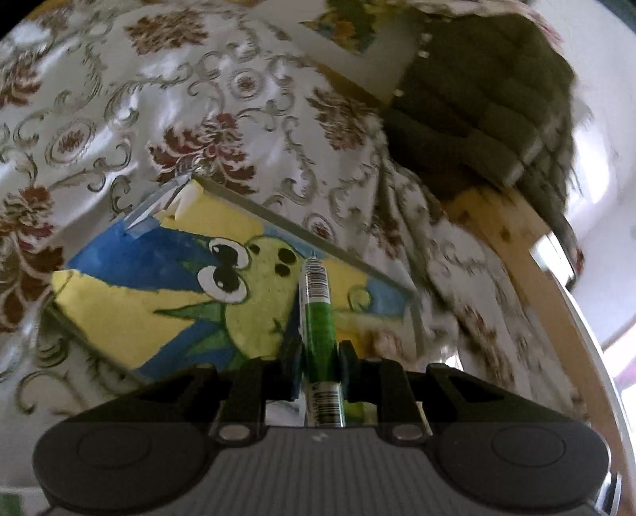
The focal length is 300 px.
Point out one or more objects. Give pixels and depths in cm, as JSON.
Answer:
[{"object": "shallow grey tray", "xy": [280, 223], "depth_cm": 37.2}, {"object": "thin green snack packet", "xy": [318, 318], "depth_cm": 14.3}, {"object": "white floral cover", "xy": [199, 99], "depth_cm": 36.5}]

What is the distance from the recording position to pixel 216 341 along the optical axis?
0.803 ft

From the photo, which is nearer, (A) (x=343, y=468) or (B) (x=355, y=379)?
(A) (x=343, y=468)

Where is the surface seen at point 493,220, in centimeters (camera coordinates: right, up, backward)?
(36.3, 11.7, -54.2)

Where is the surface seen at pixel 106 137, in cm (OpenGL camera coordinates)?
(-27.2, 17.5, -26.7)

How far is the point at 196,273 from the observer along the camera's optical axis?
0.917ft

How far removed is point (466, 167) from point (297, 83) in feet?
1.35

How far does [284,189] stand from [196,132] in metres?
0.16

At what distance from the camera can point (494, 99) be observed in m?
0.50

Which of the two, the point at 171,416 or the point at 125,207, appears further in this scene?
the point at 125,207

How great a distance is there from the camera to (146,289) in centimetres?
23.6

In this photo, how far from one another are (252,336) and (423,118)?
0.67 m

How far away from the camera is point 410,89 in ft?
2.09

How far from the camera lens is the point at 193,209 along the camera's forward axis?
0.32 metres

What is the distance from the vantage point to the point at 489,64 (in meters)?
0.48

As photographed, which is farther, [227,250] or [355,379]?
[227,250]

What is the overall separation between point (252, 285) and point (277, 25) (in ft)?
2.82

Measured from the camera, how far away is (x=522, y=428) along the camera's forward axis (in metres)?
0.05
